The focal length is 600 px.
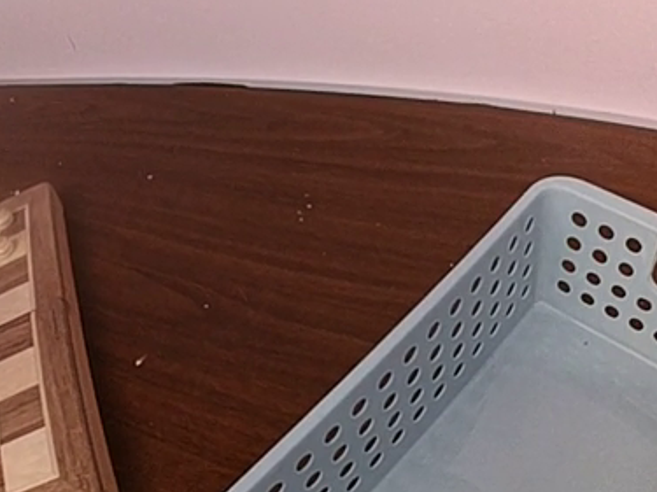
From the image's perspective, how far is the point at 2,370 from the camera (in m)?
0.31

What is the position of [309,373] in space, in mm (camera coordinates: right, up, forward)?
(-10, -68, 313)

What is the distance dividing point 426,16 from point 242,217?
22.4cm

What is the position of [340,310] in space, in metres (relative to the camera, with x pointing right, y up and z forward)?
(0.007, -0.037, 0.340)

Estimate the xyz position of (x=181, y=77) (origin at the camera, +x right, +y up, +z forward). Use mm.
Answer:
(-157, 179, 603)

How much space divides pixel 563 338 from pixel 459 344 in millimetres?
73

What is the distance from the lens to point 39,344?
1.057 ft

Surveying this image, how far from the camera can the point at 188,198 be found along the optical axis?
0.43 metres

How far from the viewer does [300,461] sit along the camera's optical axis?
0.21 metres

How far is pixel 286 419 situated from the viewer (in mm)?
296

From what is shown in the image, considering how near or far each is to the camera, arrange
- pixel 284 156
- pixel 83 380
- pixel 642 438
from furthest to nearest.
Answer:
pixel 284 156, pixel 83 380, pixel 642 438

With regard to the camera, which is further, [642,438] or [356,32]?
[356,32]

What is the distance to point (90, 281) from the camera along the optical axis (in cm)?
39.0

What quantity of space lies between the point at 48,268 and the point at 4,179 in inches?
7.88

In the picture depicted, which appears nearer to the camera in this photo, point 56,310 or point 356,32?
point 56,310

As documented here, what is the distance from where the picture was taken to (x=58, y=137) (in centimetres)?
53.8

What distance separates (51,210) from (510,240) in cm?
33.0

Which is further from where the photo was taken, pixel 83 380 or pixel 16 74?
pixel 16 74

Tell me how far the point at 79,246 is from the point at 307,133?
19.7cm

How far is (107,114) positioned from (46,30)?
0.18 meters

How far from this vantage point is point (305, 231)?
389 mm

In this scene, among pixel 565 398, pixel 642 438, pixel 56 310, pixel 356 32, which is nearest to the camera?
pixel 642 438

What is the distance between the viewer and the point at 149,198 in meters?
0.44
